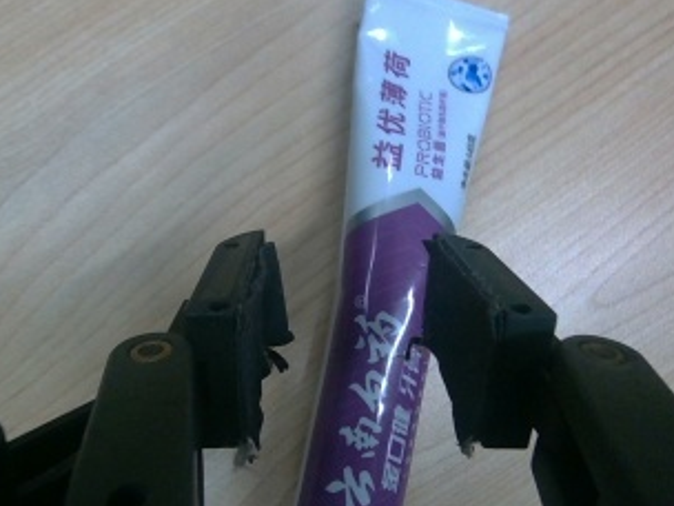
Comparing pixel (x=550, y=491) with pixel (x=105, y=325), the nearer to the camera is pixel (x=550, y=491).
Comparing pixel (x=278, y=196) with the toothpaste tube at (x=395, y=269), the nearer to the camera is the toothpaste tube at (x=395, y=269).
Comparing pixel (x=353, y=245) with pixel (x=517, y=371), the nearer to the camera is pixel (x=517, y=371).
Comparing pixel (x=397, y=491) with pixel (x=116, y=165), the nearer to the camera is pixel (x=397, y=491).
